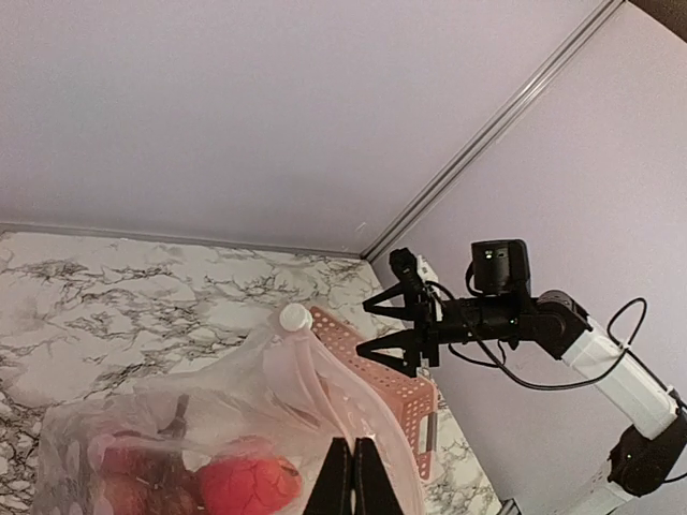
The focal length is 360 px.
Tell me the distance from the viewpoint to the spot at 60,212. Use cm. 44.4 centimeters
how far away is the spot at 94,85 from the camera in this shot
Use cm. 34.0 centimeters
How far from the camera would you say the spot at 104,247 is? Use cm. 48.5 centimeters
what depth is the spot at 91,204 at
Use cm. 46.9 centimeters
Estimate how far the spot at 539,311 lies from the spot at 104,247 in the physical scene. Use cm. 62.8 centimeters
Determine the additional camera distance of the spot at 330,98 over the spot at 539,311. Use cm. 14.7 centimeters
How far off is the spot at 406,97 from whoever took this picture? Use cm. 60.3 centimeters
